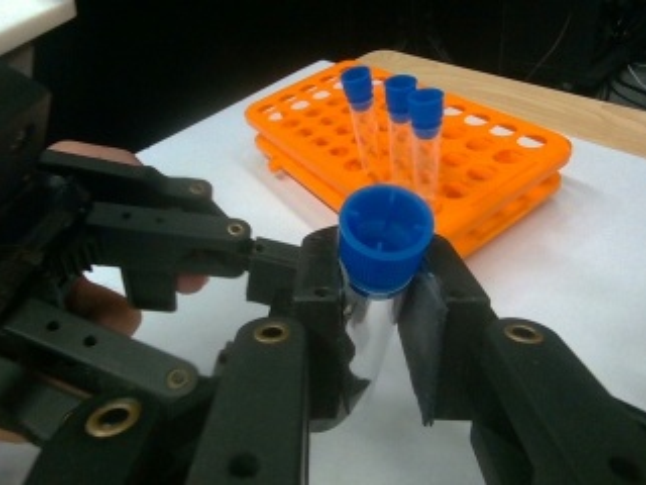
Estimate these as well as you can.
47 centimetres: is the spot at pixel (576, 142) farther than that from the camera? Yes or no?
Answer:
No.
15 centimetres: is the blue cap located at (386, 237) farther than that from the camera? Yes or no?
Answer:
No.
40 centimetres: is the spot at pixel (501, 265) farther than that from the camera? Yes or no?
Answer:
No.
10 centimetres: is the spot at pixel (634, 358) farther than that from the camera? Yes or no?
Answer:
Yes.
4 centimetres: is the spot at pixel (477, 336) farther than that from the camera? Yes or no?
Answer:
Yes.
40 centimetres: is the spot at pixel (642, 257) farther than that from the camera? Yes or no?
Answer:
No.
